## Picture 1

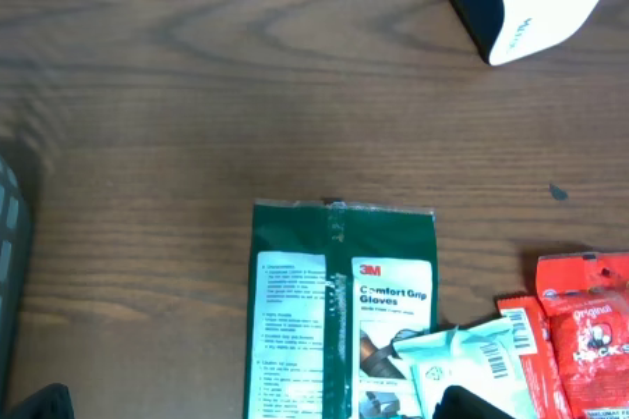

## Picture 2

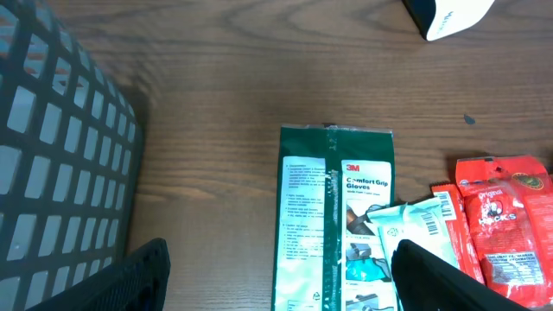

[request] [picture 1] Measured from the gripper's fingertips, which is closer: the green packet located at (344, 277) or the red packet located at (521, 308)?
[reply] The green packet
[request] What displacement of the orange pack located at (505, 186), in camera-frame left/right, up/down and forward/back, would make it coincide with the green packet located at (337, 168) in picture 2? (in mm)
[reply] 179 millimetres to the left / 19 millimetres up / 30 millimetres forward
